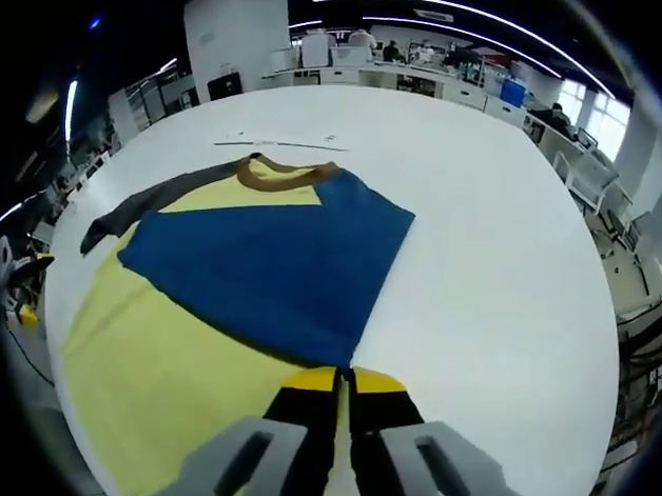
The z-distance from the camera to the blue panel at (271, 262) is 16.3cm.
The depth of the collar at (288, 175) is 25.3cm.
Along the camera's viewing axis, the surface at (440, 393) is 10.4cm out.
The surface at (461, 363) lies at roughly 11.4cm from the camera.
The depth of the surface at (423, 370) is 11.5cm.
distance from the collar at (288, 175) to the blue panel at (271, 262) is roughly 13.3cm
